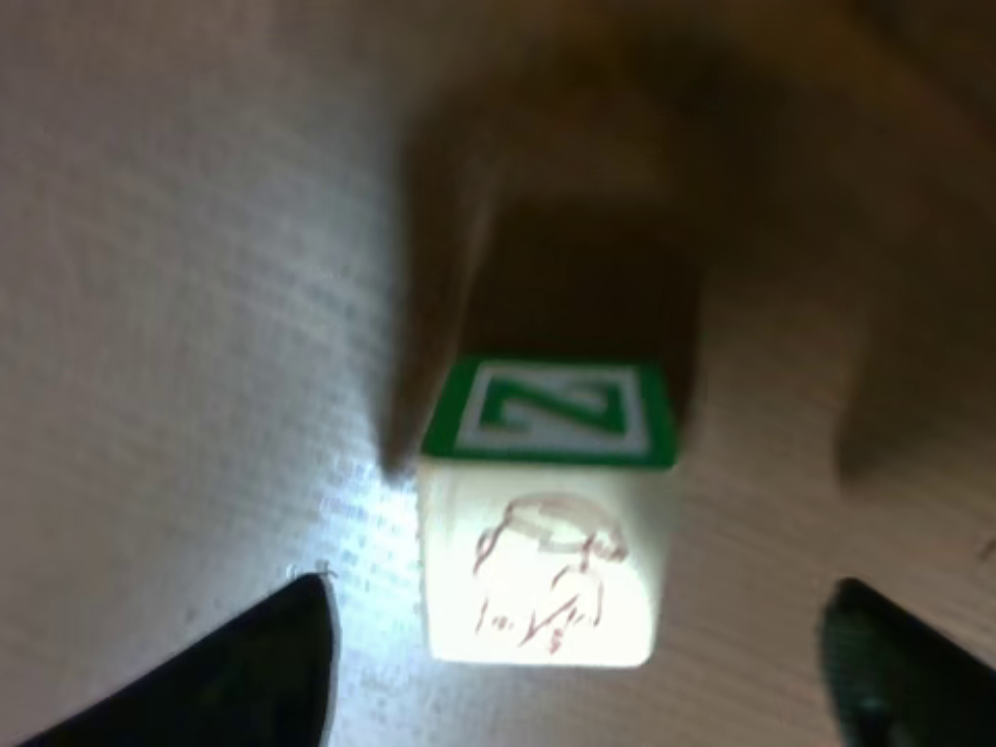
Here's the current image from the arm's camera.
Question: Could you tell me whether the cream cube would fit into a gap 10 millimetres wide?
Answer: no

